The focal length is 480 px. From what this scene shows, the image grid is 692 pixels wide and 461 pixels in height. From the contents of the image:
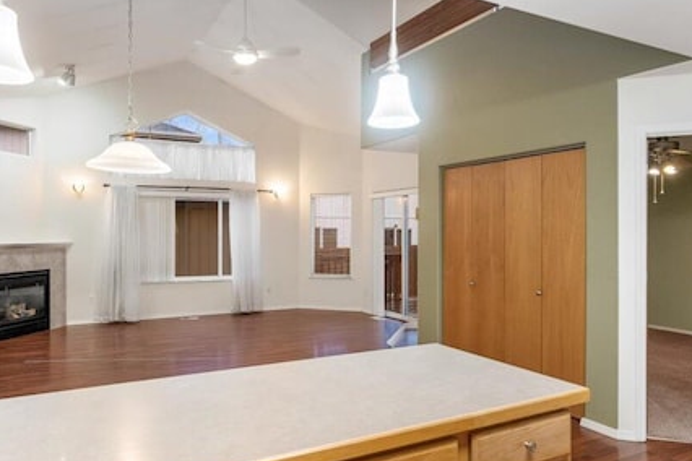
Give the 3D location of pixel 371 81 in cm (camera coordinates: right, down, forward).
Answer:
(25, -161, 530)

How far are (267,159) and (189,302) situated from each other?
2760 mm

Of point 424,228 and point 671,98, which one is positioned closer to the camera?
point 671,98

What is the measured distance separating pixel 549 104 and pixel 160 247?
5.97m

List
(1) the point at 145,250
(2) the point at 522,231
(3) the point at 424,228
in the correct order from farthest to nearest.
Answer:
(1) the point at 145,250 → (3) the point at 424,228 → (2) the point at 522,231

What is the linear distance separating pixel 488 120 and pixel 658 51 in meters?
1.27

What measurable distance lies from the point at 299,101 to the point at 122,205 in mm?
3152

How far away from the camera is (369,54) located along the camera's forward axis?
210 inches

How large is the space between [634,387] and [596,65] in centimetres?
214

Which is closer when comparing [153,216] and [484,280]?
[484,280]

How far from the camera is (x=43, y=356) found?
199 inches

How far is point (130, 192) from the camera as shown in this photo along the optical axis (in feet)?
23.2

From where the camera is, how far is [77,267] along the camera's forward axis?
269 inches

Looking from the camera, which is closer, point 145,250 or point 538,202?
point 538,202

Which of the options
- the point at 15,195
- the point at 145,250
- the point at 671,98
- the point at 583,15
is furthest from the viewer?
the point at 145,250

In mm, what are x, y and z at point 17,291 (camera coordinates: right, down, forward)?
(-4366, 808, 5977)

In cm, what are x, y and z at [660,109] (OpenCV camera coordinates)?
(199, -78, 333)

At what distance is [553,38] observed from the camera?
3.68 m

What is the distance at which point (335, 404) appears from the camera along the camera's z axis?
53.2 inches

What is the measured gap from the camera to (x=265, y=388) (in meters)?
1.47

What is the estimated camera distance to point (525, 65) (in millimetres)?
3865

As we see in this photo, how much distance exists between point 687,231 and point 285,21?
5.69 meters

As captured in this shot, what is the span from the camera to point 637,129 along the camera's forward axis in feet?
11.0
